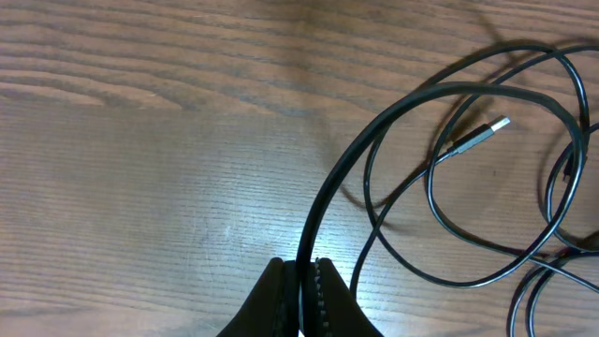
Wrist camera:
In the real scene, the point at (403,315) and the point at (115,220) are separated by 26.5 cm, point to point.
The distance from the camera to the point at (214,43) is 22.5 cm.
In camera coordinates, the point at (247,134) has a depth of 24.0 cm.
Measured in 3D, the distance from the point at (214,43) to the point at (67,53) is 11.1 cm.
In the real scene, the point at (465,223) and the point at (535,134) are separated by 9.0 cm, point to point.
